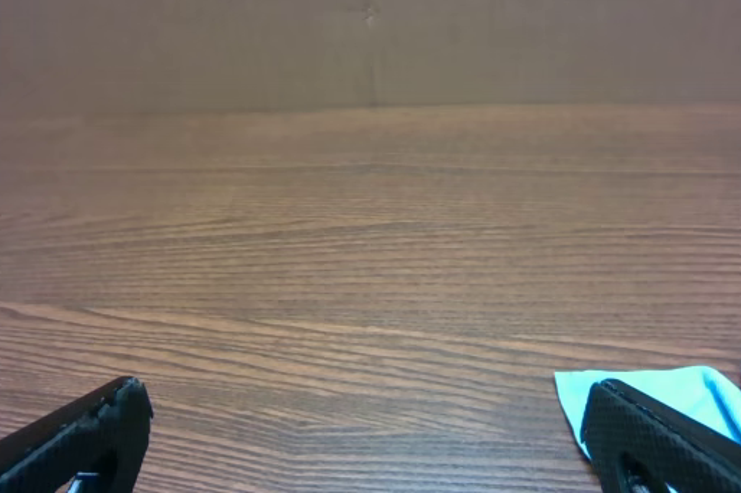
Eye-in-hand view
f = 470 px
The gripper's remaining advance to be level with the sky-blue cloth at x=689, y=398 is 12.0 centimeters.
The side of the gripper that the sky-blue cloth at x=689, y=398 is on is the right.
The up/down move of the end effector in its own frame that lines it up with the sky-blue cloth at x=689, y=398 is 11.5 centimeters down.
